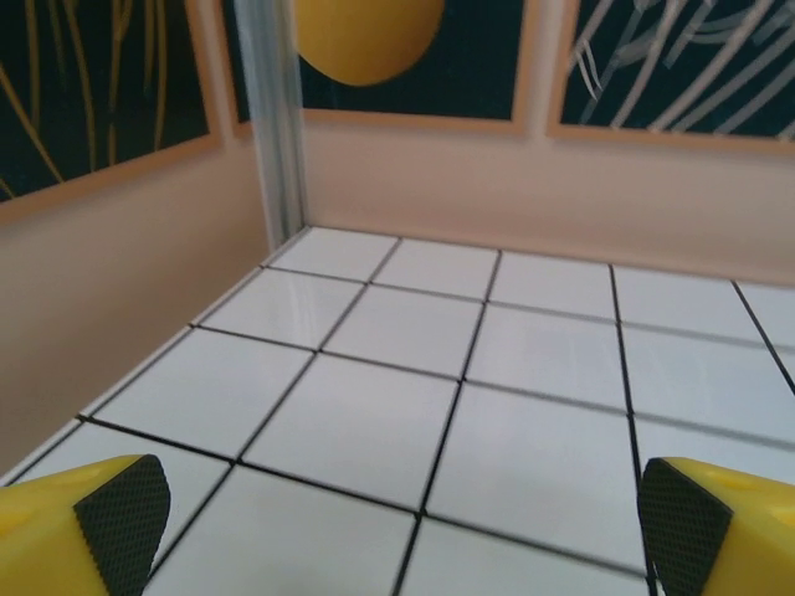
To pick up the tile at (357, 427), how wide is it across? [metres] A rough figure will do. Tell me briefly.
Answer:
The tile at (357, 427) measures 0.09 metres across.
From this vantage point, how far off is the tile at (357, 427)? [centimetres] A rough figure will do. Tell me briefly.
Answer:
Seen from the camera, the tile at (357, 427) lies at a depth of 28 centimetres.
